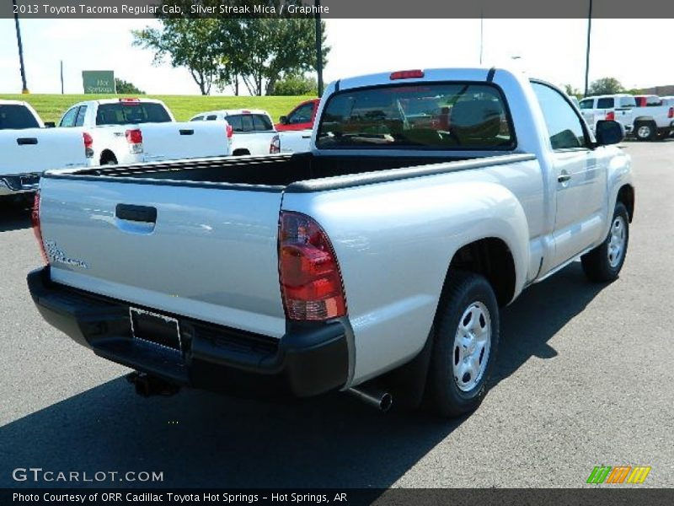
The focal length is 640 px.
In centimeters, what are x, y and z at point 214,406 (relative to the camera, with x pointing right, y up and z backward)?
(-70, -88, -364)

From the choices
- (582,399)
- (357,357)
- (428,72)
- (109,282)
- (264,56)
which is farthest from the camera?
(264,56)

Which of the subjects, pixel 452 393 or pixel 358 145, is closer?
pixel 452 393

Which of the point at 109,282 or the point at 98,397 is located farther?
the point at 98,397

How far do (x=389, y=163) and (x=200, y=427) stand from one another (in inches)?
89.6

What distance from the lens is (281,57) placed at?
70.8m

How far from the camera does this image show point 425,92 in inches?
177

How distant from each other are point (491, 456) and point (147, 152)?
10.1m

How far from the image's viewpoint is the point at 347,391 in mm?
2855

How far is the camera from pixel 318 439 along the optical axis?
3.27 metres

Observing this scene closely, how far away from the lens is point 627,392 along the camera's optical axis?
3.71 meters

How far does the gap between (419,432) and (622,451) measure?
980 millimetres

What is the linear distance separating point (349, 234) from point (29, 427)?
7.10 ft

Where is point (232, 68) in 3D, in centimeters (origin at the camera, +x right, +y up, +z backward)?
(-1154, 2041, -7069)

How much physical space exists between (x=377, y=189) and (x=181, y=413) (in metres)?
1.80

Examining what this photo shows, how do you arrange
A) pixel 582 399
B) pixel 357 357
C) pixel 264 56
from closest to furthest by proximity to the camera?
pixel 357 357
pixel 582 399
pixel 264 56

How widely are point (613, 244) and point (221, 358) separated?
460 cm

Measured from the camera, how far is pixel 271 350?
250 centimetres

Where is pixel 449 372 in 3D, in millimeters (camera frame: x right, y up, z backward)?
(563, -597, -3191)

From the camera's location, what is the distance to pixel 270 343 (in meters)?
2.52

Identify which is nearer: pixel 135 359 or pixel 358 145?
pixel 135 359

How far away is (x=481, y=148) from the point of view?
4262mm

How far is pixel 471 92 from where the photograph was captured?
14.1 feet
